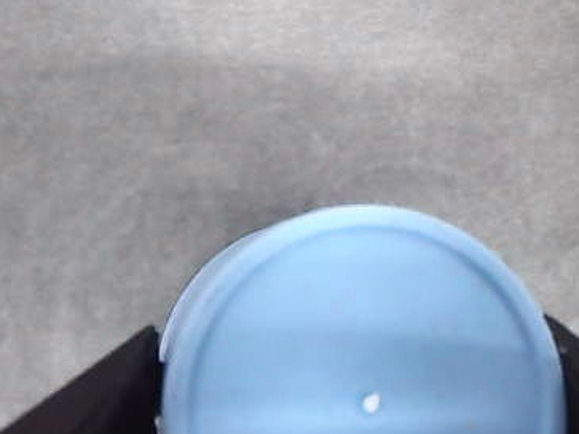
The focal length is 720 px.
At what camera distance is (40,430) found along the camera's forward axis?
95mm

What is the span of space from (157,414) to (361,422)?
0.04 m

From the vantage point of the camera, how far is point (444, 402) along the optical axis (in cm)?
10.1

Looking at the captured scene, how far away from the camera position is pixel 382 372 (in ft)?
0.33

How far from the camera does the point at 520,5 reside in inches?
9.19

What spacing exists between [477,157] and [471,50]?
36 mm

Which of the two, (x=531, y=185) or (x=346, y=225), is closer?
(x=346, y=225)

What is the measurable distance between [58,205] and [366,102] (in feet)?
0.31

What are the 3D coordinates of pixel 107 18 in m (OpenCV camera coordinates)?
(-0.054, -0.060, 0.220)

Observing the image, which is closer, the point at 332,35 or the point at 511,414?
the point at 511,414

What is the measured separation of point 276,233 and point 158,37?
135 millimetres

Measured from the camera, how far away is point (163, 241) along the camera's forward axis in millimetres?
213

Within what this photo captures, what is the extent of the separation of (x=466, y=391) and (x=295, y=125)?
133 mm

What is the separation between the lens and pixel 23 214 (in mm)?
211

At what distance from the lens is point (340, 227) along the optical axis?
0.345ft

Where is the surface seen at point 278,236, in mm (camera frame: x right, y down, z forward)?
(-2, 3, 104)

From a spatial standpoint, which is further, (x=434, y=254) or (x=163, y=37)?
(x=163, y=37)

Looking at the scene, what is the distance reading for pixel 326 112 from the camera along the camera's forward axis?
222 millimetres

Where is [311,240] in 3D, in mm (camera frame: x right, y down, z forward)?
(3, 3, 104)

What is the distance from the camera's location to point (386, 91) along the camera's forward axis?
225 mm

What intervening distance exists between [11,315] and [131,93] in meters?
0.07
